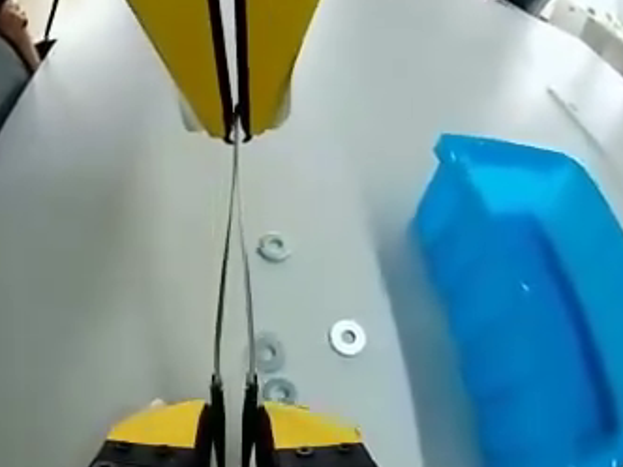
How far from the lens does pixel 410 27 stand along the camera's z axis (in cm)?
44.3

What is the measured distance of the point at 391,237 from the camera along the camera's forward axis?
207 millimetres

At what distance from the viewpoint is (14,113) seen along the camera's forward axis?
207 millimetres

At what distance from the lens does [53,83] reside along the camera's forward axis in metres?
0.235

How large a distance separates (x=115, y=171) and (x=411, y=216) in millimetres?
167

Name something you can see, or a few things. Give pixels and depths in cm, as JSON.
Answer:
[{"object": "tweezers", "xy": [222, 301], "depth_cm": 15.9}]

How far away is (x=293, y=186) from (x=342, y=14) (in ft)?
1.039

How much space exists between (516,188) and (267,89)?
0.187 m

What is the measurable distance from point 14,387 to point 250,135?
0.131 metres

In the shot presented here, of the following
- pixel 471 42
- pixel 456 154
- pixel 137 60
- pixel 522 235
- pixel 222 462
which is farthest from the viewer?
pixel 471 42

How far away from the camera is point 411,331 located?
17.4 centimetres

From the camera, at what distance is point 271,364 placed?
15.0cm

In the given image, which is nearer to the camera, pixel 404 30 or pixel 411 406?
pixel 411 406

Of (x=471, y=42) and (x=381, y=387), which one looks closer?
(x=381, y=387)

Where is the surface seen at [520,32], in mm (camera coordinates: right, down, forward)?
(419, -371, 614)

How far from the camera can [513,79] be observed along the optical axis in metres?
0.416

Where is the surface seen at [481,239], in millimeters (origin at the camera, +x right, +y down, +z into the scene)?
(73, 3, 158)

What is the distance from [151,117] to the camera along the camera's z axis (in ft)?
0.750
